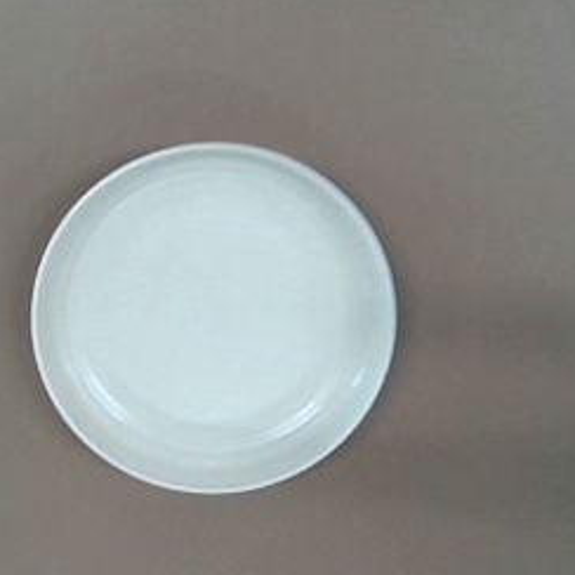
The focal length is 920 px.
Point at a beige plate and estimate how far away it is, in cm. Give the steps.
Pixel: (210, 316)
Opposite edges: (31, 319), (397, 319)
Apparent span = 397 − 31 = 366 px
Real span ≈ 20.0 cm
Depth = focal length × real span / apparent span = 920 × 20.0 / 366 = 50.3 cm
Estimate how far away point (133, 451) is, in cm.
52.8
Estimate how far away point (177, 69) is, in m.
0.48
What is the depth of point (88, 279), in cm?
50.5
